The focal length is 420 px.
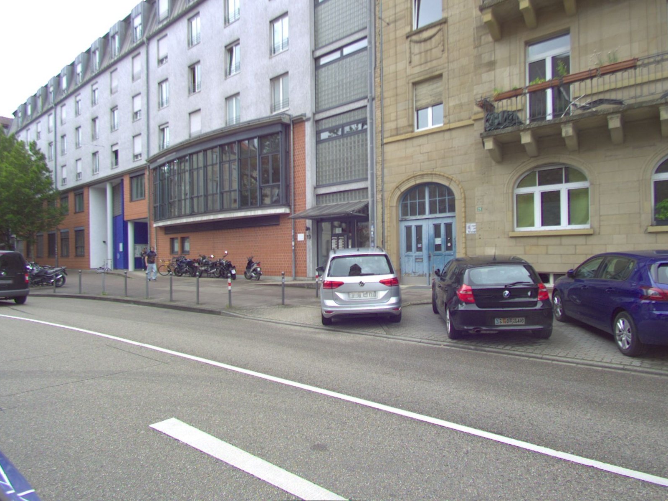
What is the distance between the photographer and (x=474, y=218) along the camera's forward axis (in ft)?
45.3

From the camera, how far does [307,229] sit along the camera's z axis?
18334mm

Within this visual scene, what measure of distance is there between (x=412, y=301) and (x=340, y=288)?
13.3 ft

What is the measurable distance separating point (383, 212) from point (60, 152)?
36391 mm

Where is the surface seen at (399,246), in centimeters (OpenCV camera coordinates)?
(248, -16, 1581)

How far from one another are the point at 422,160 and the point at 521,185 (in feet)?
11.4

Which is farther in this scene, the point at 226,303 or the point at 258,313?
the point at 226,303

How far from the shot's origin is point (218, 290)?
1694 cm

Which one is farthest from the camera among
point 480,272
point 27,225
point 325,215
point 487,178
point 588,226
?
point 27,225

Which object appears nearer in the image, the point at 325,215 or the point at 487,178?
the point at 487,178

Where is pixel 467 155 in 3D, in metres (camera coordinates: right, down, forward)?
(4.44, -3.05, 13.94)

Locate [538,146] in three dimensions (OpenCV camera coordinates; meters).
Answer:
(5.89, -2.91, 12.16)

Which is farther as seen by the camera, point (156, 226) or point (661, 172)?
point (156, 226)

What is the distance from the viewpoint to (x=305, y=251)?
18627mm

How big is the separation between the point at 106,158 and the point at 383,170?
25.6 meters

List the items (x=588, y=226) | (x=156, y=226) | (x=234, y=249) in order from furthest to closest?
(x=156, y=226)
(x=234, y=249)
(x=588, y=226)

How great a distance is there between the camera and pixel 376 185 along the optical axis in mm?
16179

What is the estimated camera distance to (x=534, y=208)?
1282cm

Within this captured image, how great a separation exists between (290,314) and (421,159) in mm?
7730

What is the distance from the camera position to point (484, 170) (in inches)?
519

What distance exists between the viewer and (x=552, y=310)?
6664 millimetres

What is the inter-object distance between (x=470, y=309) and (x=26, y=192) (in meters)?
34.9

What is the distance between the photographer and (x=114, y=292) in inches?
693
